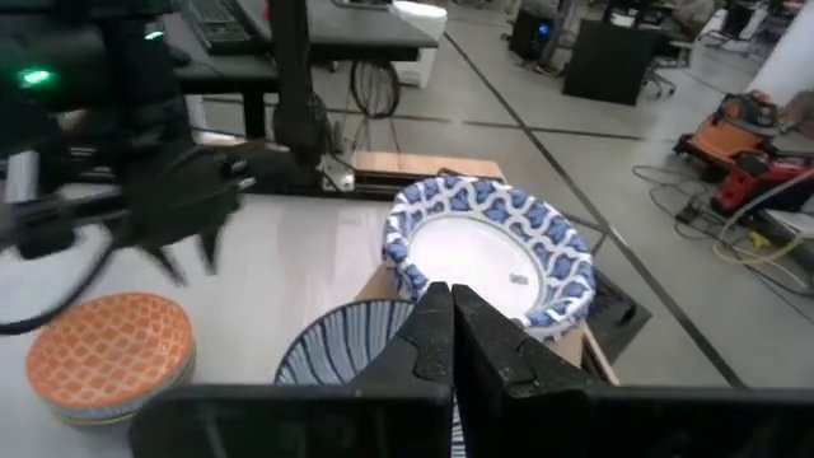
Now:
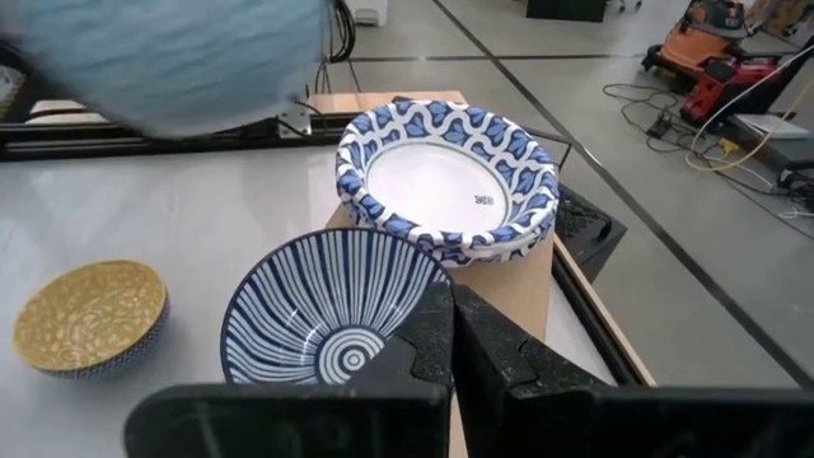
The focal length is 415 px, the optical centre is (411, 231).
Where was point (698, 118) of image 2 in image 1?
[728, 209]
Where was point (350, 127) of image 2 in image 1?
[400, 197]
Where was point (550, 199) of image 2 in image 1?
[585, 288]
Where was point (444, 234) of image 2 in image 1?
hidden
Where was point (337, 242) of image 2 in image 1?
[384, 312]
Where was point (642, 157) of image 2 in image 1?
[670, 241]
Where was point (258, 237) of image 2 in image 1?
[287, 287]
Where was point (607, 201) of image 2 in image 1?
[632, 284]
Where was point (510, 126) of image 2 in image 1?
[550, 211]
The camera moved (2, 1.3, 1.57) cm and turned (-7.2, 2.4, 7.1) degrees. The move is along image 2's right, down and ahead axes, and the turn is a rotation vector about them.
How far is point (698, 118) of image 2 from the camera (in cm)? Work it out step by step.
Same point in image 1: (728, 209)
Lens distortion: small
With the camera's turn undone = (728, 209) rotated by (7.2, -2.4, -7.1) degrees = (699, 120)
Shift in y = 120 - 118 = 2 px, too small to triangulate
Estimated depth ≈ 294.4 cm
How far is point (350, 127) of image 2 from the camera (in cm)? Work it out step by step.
Same point in image 1: (400, 197)
Lens distortion: small
With the camera's turn undone = (400, 197) rotated by (7.2, -2.4, -7.1) degrees = (375, 146)
Shift in x = 375 - 350 = 25 px
Pixels from centre = 375 - 411 = -36 px
Depth = (focal length * move right - pixels from centre * move ahead) / shift = (415 * 2 - (-36) * 1.57) / 25 = (830 - (-56.52)) / 25 = 886.52 / 25 = 35.5 cm
